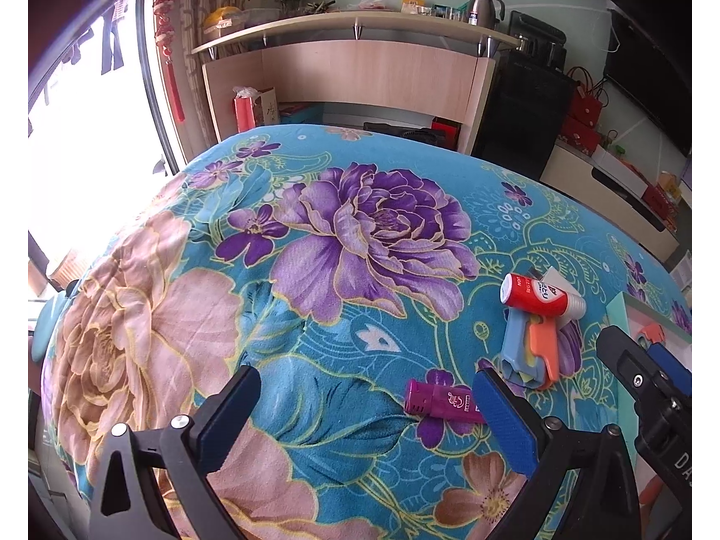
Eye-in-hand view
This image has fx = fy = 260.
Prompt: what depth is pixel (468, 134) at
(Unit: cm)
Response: 76.6 cm

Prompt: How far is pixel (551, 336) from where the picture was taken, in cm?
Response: 14.9 cm

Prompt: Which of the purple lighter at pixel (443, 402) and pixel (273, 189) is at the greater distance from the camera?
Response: pixel (273, 189)

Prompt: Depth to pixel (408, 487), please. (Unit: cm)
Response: 10.8 cm

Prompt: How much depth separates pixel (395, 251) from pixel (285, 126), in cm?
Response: 15.4 cm

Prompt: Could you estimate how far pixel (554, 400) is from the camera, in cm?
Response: 13.8 cm

